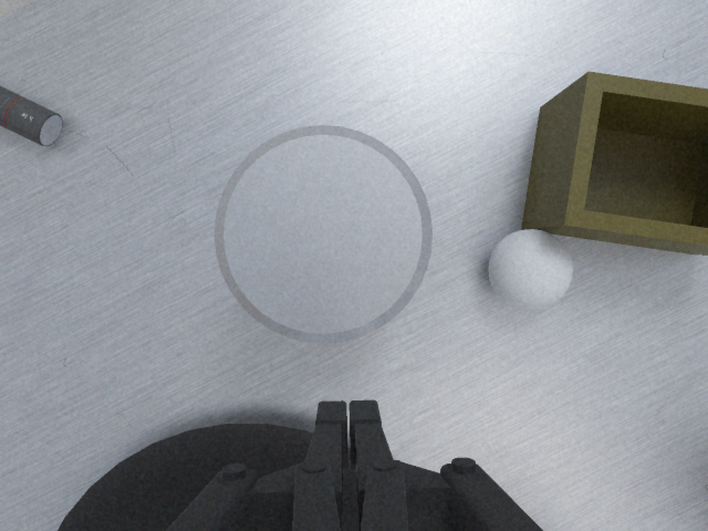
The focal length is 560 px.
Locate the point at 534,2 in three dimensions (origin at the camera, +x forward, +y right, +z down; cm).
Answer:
(29.2, 9.4, -13.7)

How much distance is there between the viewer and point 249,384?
0.977 feet

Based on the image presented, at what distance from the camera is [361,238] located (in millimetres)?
186

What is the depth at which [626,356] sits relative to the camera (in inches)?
11.74

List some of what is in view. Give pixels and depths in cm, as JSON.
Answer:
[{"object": "can", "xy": [323, 233], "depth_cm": 18.6}, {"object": "ball", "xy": [530, 269], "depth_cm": 25.7}, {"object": "bin", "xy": [626, 167], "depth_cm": 29.2}]

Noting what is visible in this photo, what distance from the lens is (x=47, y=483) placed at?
299mm

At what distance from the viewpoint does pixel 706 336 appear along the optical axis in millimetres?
298

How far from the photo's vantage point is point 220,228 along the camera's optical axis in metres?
0.187

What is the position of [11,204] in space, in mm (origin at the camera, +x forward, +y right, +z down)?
(294, -180, -32)

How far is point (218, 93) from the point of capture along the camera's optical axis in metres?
0.293

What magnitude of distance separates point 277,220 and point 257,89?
13.5cm

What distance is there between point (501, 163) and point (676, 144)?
0.298ft

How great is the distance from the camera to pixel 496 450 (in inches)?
11.79

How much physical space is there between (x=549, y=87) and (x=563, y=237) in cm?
7.9

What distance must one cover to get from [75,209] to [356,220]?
0.184 metres
